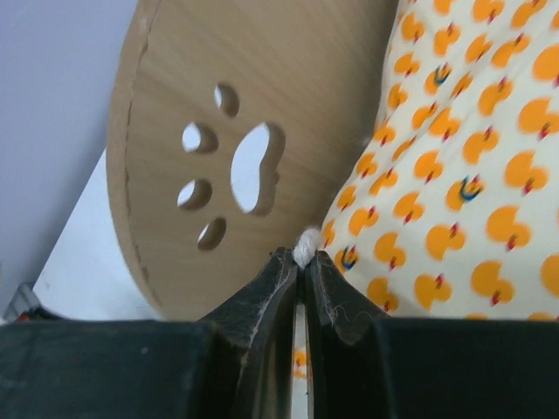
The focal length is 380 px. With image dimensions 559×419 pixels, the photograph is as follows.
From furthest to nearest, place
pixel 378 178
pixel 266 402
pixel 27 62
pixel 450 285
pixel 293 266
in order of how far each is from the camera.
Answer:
pixel 27 62 > pixel 378 178 > pixel 450 285 > pixel 293 266 > pixel 266 402

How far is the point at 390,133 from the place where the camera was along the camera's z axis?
8.01 inches

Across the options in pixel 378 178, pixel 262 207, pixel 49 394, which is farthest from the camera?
pixel 262 207

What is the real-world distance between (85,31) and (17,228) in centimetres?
29.9

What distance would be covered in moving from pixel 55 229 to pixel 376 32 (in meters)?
0.58

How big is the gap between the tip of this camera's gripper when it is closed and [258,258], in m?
0.07

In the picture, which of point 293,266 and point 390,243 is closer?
point 293,266

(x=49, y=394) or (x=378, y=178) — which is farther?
(x=378, y=178)

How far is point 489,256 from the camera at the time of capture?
13.9 cm

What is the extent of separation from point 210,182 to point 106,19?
18.67 inches

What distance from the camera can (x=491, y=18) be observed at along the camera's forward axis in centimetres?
17.4

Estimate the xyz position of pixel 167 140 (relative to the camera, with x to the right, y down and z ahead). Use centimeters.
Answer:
(-4.4, -2.7, 15.3)

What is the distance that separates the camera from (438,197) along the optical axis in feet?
0.52

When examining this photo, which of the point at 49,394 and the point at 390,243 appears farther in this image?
the point at 390,243

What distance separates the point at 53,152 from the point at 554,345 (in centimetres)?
64.5

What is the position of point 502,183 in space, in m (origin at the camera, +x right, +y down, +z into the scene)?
(0.087, -0.010, 0.140)

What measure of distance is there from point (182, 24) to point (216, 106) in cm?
3.5

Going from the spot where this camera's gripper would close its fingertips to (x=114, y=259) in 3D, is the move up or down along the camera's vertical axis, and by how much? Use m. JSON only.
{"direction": "down", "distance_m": 0.049}

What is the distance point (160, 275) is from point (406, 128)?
0.14 m

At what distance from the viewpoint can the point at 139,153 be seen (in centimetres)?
14.5

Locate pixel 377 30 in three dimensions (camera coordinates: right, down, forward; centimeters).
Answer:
(6.9, -12.4, 25.8)

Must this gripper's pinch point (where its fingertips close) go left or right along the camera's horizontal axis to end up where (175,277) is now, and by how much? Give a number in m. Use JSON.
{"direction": "left", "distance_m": 0.054}

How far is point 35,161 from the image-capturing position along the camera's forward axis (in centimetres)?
55.4

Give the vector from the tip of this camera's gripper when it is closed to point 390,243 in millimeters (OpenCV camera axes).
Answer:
(42, -3, 18)

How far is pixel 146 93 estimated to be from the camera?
141 mm

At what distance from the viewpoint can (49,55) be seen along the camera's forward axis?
19.83 inches

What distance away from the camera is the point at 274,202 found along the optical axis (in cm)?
22.0
